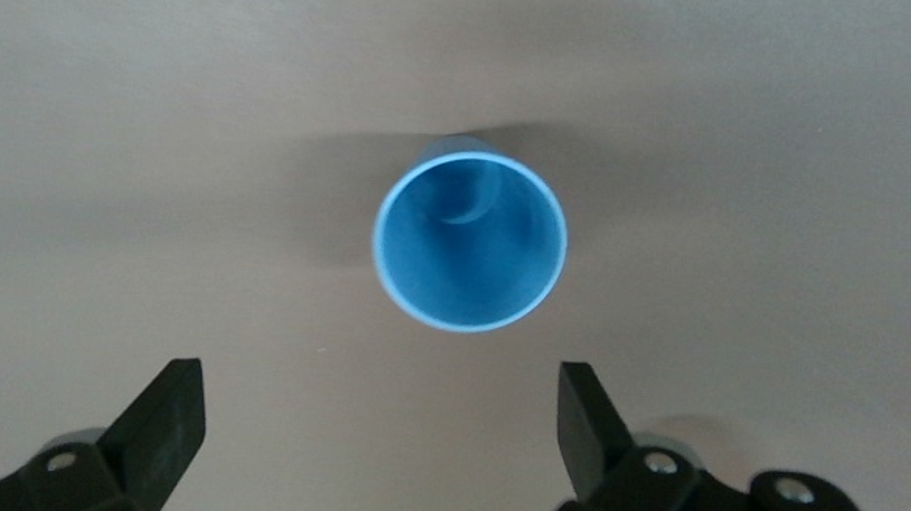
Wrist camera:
alignment move for the blue cup? No need to be exact.
41 mm right and 11 mm up, then it's aligned.

Tool tip moves 500 mm along its heading. Still short of the blue cup afterwards? Yes or no?
no

